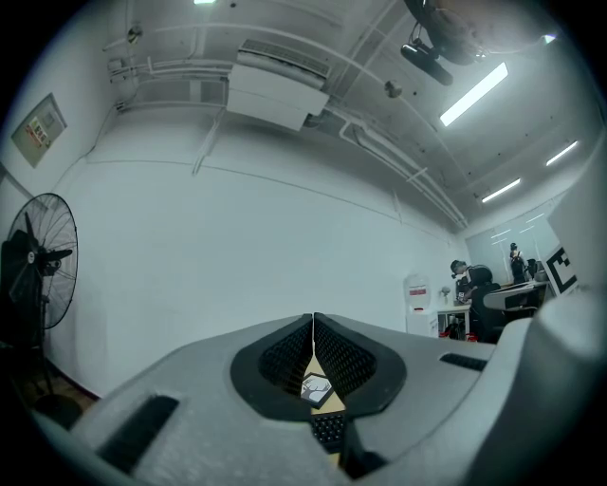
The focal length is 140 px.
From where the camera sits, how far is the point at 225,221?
952 millimetres

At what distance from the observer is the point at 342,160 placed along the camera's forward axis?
1.799 meters

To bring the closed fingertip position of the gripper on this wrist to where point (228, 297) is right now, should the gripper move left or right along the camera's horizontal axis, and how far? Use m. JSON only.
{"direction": "left", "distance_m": 0.498}

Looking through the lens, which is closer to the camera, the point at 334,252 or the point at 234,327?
the point at 234,327

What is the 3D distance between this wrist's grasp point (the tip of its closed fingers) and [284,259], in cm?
94.5

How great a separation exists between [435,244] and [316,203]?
8.932ft

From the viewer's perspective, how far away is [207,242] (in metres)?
0.859

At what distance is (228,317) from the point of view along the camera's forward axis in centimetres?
77.1

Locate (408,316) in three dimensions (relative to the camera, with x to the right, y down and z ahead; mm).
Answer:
(1162, 836, 1326)

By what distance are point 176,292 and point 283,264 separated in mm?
734

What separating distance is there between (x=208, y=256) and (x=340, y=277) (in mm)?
1009

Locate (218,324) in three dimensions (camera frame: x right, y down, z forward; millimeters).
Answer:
(-534, 498, 734)

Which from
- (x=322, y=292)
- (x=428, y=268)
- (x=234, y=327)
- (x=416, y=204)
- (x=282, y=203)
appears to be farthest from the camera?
(x=416, y=204)

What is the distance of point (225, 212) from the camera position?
0.972 m

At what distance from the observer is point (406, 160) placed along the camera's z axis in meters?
1.537

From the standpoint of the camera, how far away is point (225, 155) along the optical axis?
112.7cm

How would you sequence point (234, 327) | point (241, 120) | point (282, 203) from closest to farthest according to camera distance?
point (234, 327) < point (282, 203) < point (241, 120)

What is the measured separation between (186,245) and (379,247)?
5.820 ft

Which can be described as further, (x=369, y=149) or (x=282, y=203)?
(x=369, y=149)

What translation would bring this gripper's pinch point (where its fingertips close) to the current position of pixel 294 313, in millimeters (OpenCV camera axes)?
(-87, 440, 830)

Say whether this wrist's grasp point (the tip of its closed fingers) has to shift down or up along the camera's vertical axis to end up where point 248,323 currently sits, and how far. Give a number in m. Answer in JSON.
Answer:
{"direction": "down", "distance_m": 0.455}

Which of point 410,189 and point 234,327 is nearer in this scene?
point 234,327

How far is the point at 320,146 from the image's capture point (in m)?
1.717

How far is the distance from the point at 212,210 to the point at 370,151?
1.796m

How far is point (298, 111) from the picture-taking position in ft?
3.805

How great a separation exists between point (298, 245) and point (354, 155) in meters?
1.845

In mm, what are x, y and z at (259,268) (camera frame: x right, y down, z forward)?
(-318, 172, 950)
